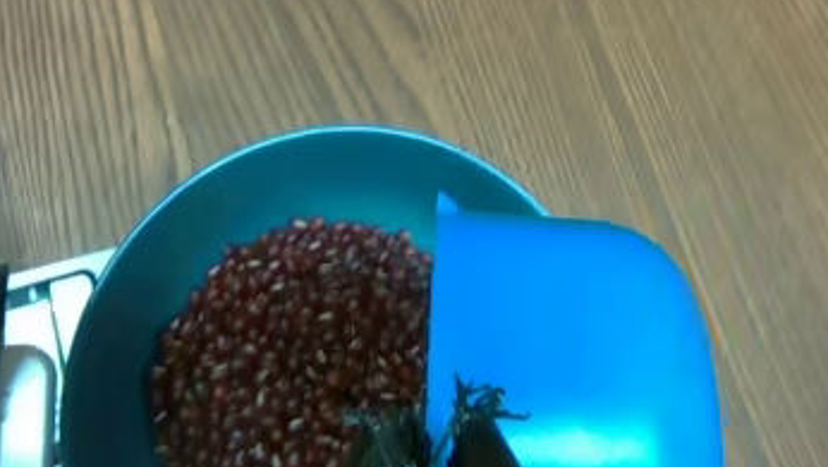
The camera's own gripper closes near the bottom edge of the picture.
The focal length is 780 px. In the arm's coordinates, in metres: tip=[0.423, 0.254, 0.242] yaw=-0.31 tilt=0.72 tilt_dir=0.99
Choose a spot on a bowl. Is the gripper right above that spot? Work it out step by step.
Bowl: at (149, 300)
Where the gripper would land: (327, 398)
Offset right in the picture ~ -0.060 m
Offset up in the picture ~ 0.031 m
Picture right, in the arm's axes = (cos(yaw), sin(yaw)) = (cos(-0.31), sin(-0.31)) = (0.952, -0.305)
Picture up, in the arm's axes = (-sin(yaw), cos(yaw)) = (0.305, 0.952)
Move = offset right * picture right + offset up * picture up = -0.060 * (0.952, -0.305) + 0.031 * (0.305, 0.952) = (-0.048, 0.048) m
New position = tip + move = (0.423, 0.254) + (-0.048, 0.048) = (0.375, 0.302) m
Distance to move = sqrt((-0.048)**2 + 0.048**2) = 0.068 m
Lined up (within 0.02 m)? 0.068 >= 0.02, so no
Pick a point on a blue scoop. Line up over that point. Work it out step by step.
Blue scoop: at (589, 384)
Where the gripper would land: (327, 398)
Offset right in the picture ~ 0.018 m
Offset up in the picture ~ 0.008 m
Picture right, in the arm's axes = (cos(yaw), sin(yaw)) = (cos(-0.31), sin(-0.31)) = (0.952, -0.305)
Picture up, in the arm's axes = (-sin(yaw), cos(yaw)) = (0.305, 0.952)
Move = offset right * picture right + offset up * picture up = 0.018 * (0.952, -0.305) + 0.008 * (0.305, 0.952) = (0.020, 0.002) m
New position = tip + move = (0.423, 0.254) + (0.020, 0.002) = (0.443, 0.256) m
Distance to move = sqrt(0.020**2 + 0.002**2) = 0.02010 m
Lined up before moving (within 0.02 m)? 0.02010 >= 0.02, so no
